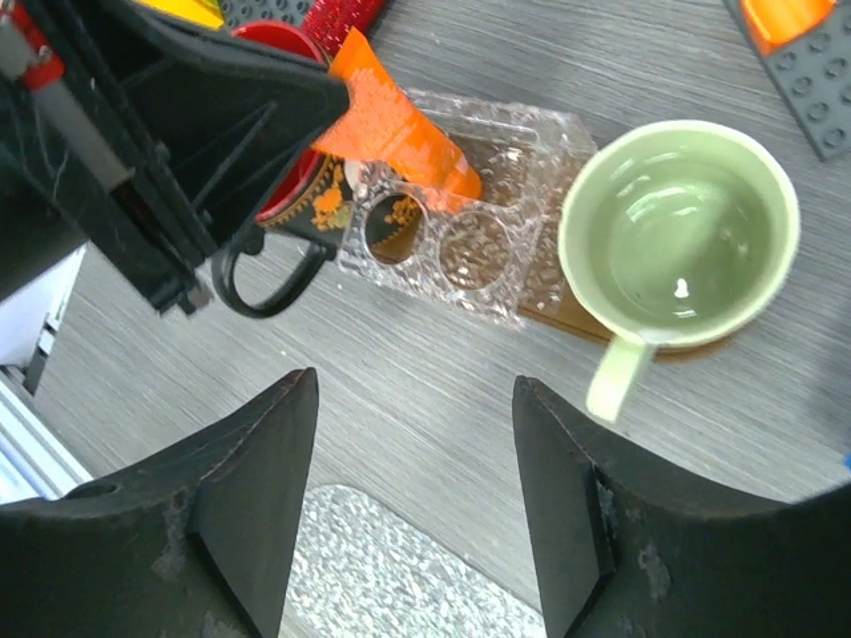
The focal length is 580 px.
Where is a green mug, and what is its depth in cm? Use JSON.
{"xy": [678, 222], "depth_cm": 30.1}
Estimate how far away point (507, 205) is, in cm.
26.5
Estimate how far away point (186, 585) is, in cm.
6.9
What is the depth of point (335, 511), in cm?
42.8
